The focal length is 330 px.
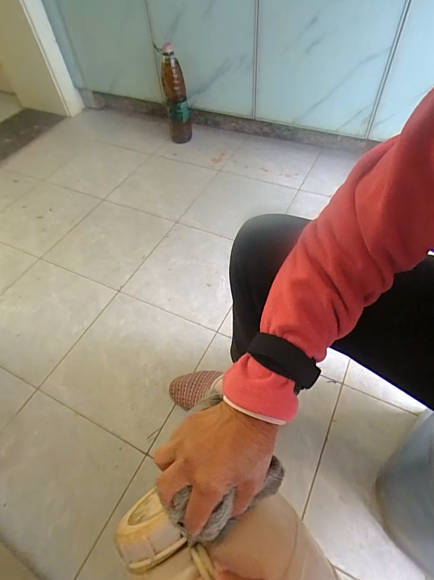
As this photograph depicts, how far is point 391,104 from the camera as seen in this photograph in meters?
1.06

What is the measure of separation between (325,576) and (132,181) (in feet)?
3.98

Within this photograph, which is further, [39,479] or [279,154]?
[279,154]

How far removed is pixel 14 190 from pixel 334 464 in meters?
1.37

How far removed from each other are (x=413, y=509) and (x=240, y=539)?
0.27m

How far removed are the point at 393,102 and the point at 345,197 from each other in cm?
102.2

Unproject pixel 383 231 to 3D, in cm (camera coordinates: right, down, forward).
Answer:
(13.0, -4.5, 25.6)

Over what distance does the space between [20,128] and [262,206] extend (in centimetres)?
118.1

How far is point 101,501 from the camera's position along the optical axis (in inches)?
24.29

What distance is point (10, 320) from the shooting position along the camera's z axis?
878 mm

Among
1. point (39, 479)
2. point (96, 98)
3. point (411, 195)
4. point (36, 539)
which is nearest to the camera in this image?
point (411, 195)

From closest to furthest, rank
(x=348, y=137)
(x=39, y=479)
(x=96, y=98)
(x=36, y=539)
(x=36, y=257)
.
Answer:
(x=36, y=539) < (x=39, y=479) < (x=36, y=257) < (x=348, y=137) < (x=96, y=98)

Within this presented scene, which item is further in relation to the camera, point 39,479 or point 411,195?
point 39,479

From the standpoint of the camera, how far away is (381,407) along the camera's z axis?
67.8 centimetres

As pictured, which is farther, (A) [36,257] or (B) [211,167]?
(B) [211,167]

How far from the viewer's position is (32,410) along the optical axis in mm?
723

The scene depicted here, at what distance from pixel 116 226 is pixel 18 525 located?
2.580 feet

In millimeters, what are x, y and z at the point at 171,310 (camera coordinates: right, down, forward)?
(-120, 55, 862)

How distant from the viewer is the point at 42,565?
1.806 ft

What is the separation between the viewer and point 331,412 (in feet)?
2.17

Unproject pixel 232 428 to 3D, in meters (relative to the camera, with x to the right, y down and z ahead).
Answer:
(0.013, 0.120, 0.285)

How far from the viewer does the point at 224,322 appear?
82.7 cm

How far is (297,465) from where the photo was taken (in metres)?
0.62
